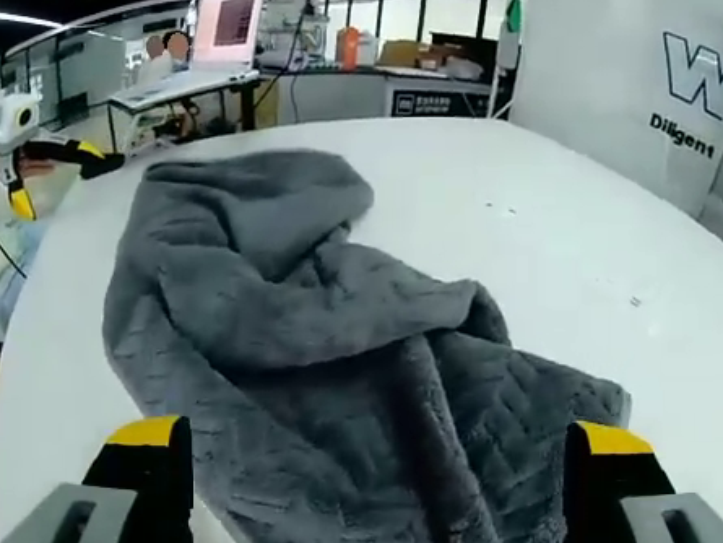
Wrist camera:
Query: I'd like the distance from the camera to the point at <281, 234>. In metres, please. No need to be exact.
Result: 0.29 metres
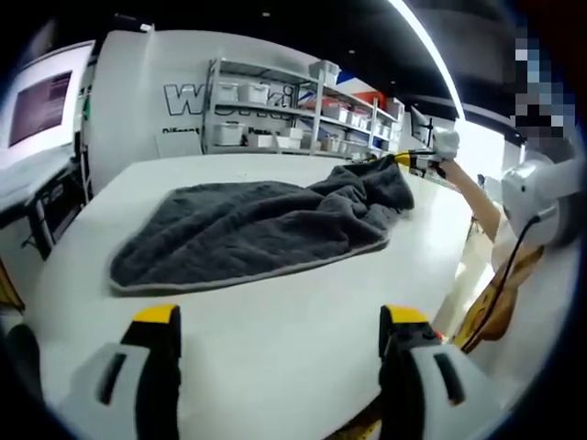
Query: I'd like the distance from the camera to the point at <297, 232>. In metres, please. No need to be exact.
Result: 0.27 metres
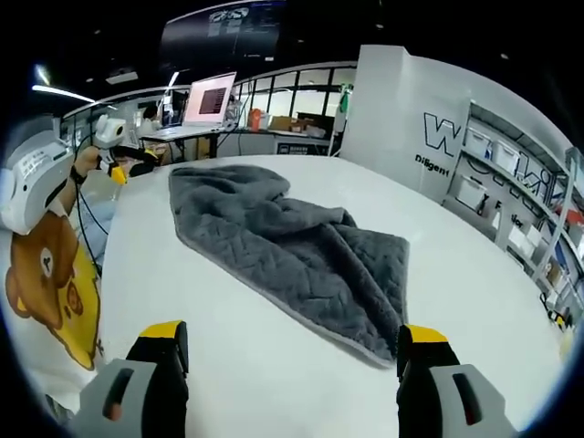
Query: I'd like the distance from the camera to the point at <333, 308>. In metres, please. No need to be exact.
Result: 0.20 metres
